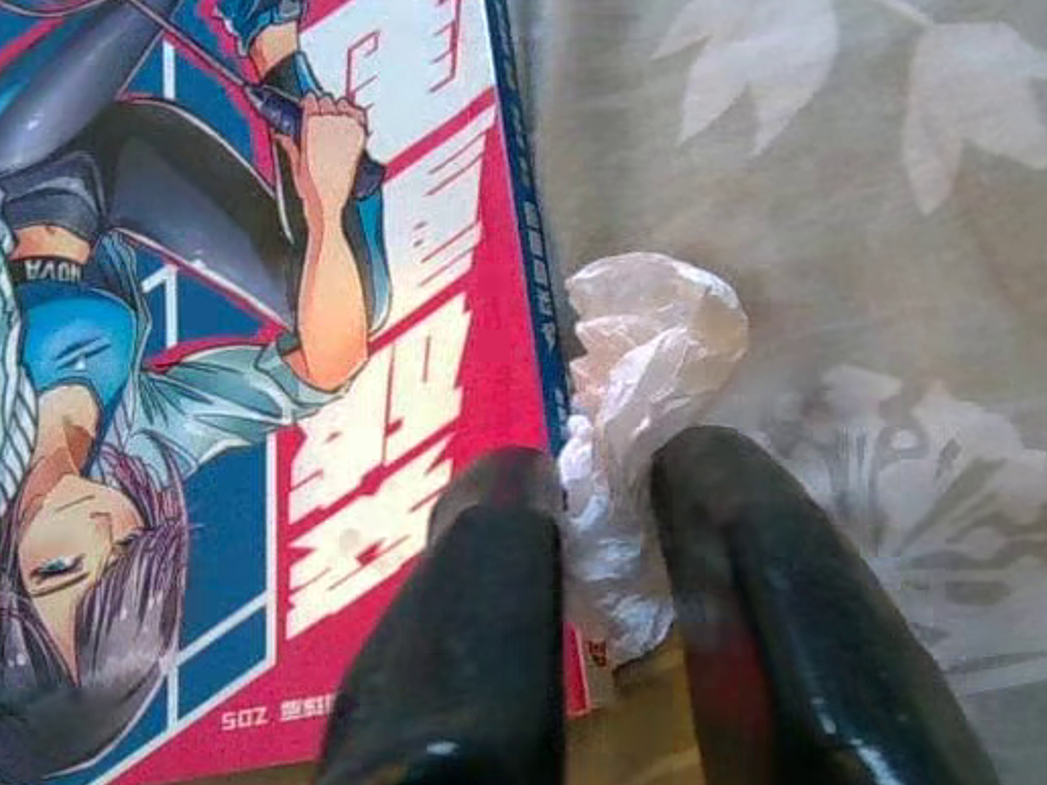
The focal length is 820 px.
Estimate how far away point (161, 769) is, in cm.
13.1
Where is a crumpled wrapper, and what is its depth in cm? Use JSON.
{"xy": [639, 407], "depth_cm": 12.4}
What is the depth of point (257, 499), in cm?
14.0
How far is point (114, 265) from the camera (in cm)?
16.1
